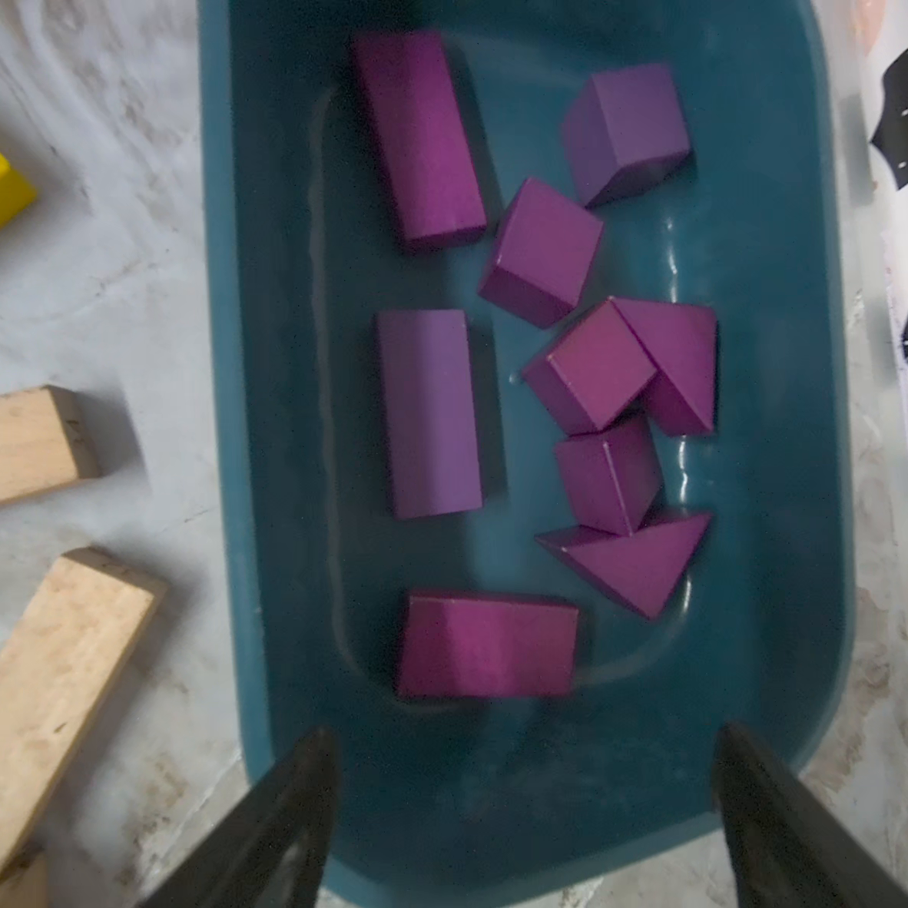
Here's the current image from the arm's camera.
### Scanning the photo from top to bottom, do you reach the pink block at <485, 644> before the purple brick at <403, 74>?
no

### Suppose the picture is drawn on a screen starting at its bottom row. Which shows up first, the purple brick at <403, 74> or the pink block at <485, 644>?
the pink block

